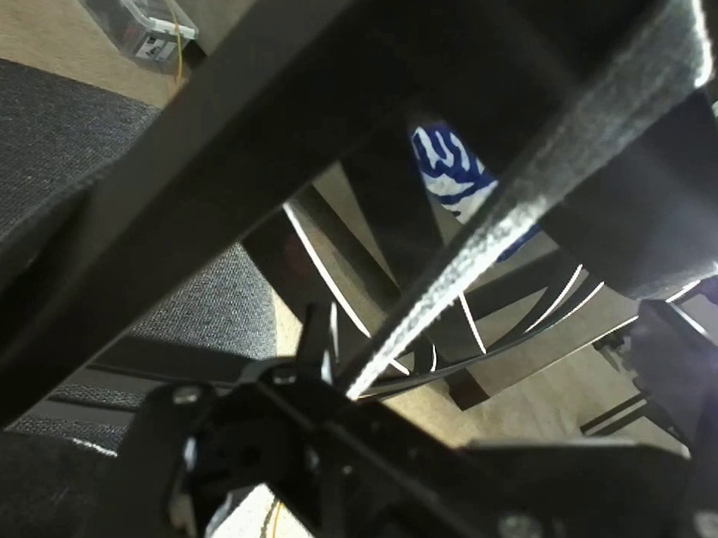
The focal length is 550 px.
extra depth of the spot at [701, 196] over the spot at [389, 451]: 0.07 m
true distance the spot at [639, 351] to the spot at [402, 261]: 0.07 m
camera depth of the spot at [117, 317]: 0.16 m
the spot at [400, 227] distance to camera: 0.16 m
which nearer the spot at [337, 427] or the spot at [402, 261]: the spot at [337, 427]
the spot at [639, 351] depth (from camera): 0.16 m
true distance the spot at [337, 427] to the spot at [400, 227]: 0.08 m
